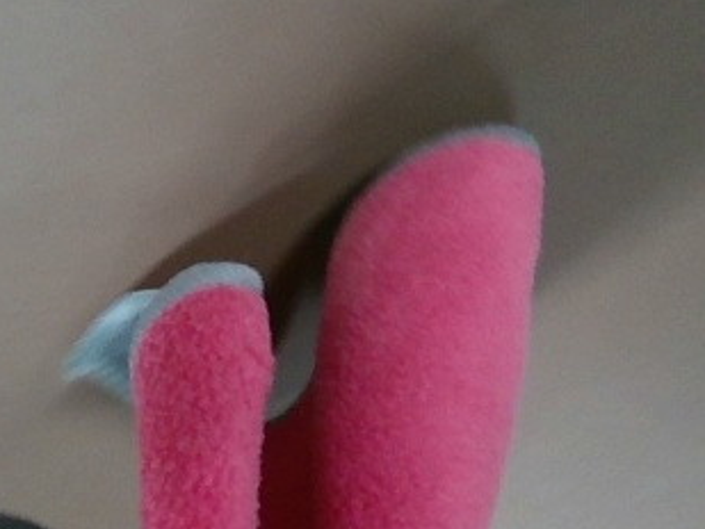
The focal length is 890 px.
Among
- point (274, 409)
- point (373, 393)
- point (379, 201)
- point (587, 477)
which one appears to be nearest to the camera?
point (373, 393)

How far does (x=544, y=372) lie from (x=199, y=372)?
152 mm

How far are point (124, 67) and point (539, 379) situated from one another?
0.507 feet

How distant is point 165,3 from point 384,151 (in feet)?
0.217

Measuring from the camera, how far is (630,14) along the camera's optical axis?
0.231 m

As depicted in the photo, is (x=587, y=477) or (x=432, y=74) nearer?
(x=432, y=74)

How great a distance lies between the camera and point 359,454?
0.189 m

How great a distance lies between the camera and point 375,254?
0.703 ft

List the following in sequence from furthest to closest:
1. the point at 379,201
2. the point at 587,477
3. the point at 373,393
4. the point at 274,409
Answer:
the point at 587,477 > the point at 274,409 > the point at 379,201 > the point at 373,393

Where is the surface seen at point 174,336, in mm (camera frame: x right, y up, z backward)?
(-33, -13, -159)

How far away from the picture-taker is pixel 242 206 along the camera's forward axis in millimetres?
234

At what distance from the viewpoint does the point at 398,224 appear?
0.215 m

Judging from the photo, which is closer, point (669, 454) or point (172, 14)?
point (172, 14)

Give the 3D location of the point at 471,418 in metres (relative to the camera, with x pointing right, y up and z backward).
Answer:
(0.026, -0.035, -0.198)

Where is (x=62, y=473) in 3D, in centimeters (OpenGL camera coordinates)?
(-9.0, -6.4, -26.2)

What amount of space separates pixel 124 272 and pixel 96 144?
36 millimetres

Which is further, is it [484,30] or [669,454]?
[669,454]

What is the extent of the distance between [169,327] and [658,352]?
0.580ft

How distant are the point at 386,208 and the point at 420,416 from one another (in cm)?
5.3

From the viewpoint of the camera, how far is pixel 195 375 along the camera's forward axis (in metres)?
0.152

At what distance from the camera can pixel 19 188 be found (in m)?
0.221

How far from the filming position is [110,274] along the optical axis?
23.6cm

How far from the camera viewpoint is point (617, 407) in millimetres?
289
